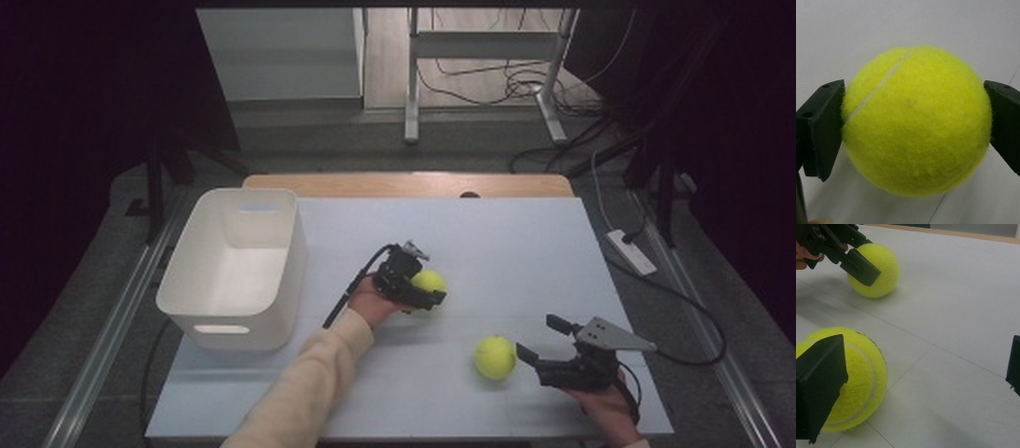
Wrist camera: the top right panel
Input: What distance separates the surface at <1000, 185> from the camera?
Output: 13 cm.
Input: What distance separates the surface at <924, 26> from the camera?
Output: 16 cm.
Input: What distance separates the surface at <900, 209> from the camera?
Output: 11 cm.
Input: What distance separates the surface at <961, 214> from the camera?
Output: 11 cm.
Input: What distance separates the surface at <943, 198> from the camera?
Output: 12 cm.
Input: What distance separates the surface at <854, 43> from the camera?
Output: 14 cm.
